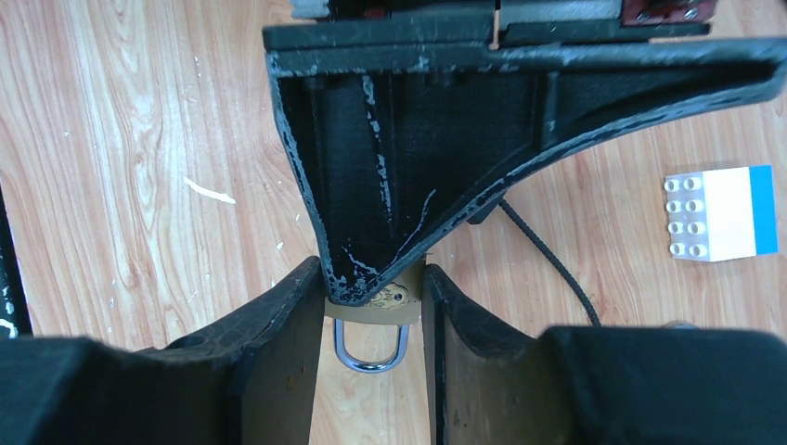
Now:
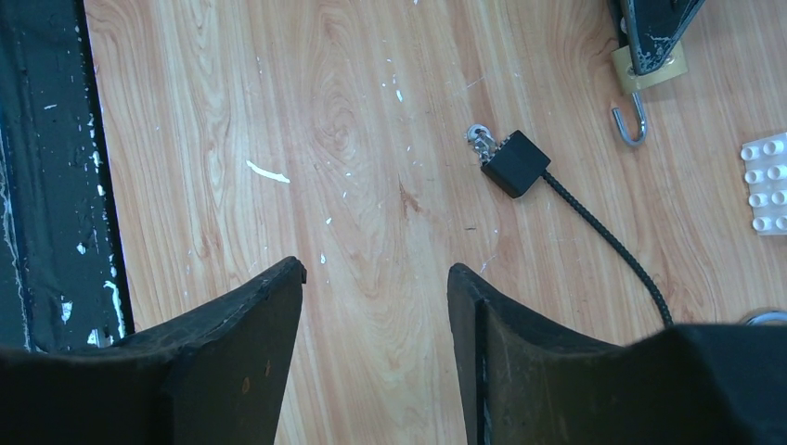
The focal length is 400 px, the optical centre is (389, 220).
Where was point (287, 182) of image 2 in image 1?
[232, 202]
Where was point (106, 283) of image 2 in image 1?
[1, 321]
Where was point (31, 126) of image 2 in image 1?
out of view
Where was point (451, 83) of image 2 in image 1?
hidden
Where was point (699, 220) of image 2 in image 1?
[629, 244]
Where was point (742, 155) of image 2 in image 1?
[665, 186]
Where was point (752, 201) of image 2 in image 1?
[670, 228]
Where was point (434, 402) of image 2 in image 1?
[389, 427]
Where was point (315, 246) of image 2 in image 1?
[264, 272]
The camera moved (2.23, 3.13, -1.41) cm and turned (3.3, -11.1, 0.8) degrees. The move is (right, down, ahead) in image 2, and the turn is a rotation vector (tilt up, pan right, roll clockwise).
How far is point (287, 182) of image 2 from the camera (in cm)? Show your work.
Same point in image 1: (232, 202)
Lens distortion: small
With the camera's turn undone = (232, 202) rotated by (-3.3, 11.1, -0.8) degrees = (316, 227)
Shift in y = 227 - 182 = 45 px
Pixels from centre = 227 - 220 = 7 px
Depth = (focal length × move down - pixels from centre × move ahead) / shift = (400 × 3.13 - 7 × (-1.41)) / 45 = (1252 - (-9.87)) / 45 = 1261.87 / 45 = 28.0 cm
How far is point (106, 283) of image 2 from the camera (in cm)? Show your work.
Same point in image 1: (1, 321)
Lens distortion: small
With the camera's turn undone = (1, 321) rotated by (-3.3, 11.1, -0.8) degrees = (126, 334)
Shift in y = 334 - 283 = 51 px
Pixels from centre = 334 - 220 = 114 px
Depth = (focal length × move down - pixels from centre × move ahead) / shift = (400 × 3.13 - 114 × (-1.41)) / 51 = (1252 - (-160.74)) / 51 = 1412.74 / 51 = 27.7 cm
